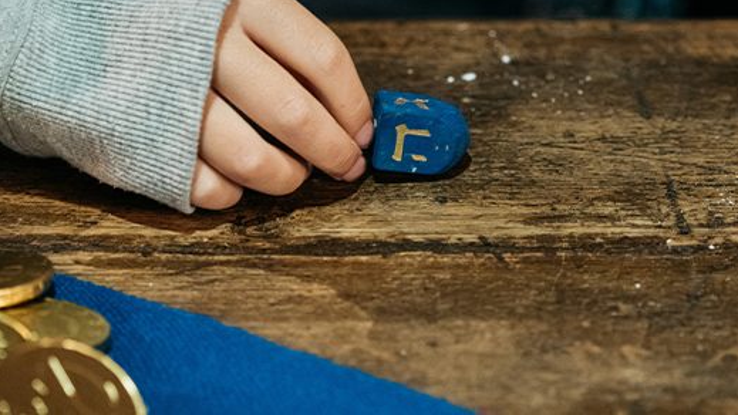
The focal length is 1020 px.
Let's figure out how wide the blue dreidel seen at (417,134) is. [centimeters] Digits only.
=> 2.4
